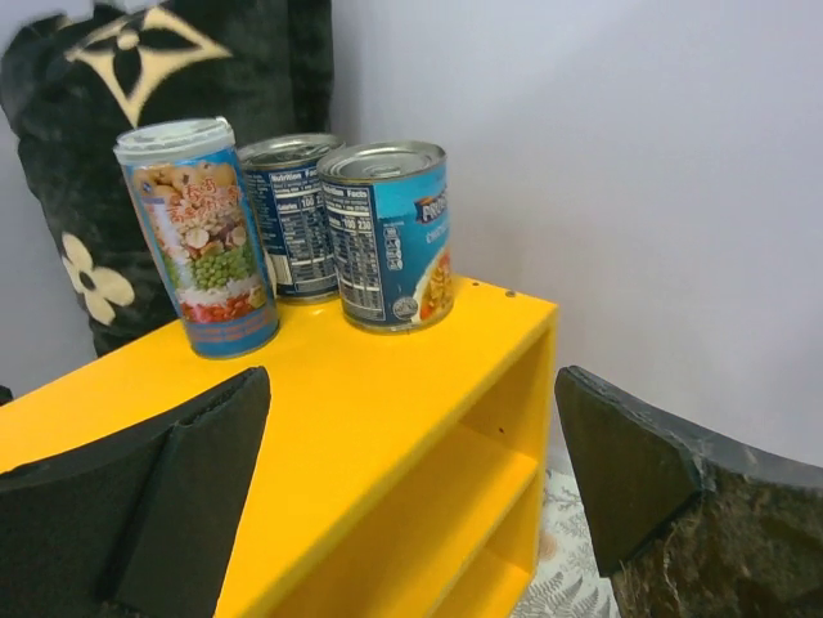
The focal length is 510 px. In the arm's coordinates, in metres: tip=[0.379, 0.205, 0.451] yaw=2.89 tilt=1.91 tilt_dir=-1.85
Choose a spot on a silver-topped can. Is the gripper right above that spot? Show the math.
Silver-topped can: at (280, 164)
Spot straight below the gripper: (436, 576)
Gap right in the image ~ -0.091 m
Gap up in the image ~ 0.223 m
Image right, in the arm's axes = (cos(yaw), sin(yaw)) = (cos(2.89), sin(2.89)) = (-0.969, 0.249)
Image up, in the arm's axes = (-sin(yaw), cos(yaw)) = (-0.249, -0.969)
Move = gap right * image right + gap up * image up = -0.091 * (-0.969, 0.249) + 0.223 * (-0.249, -0.969) = (0.033, -0.239) m
New position = tip + move = (0.379, 0.205) + (0.033, -0.239) = (0.412, -0.034) m
Length of the move = sqrt(0.033**2 + (-0.239)**2) = 0.241 m
Lined up (within 0.02 m)? 0.241 >= 0.02, so no
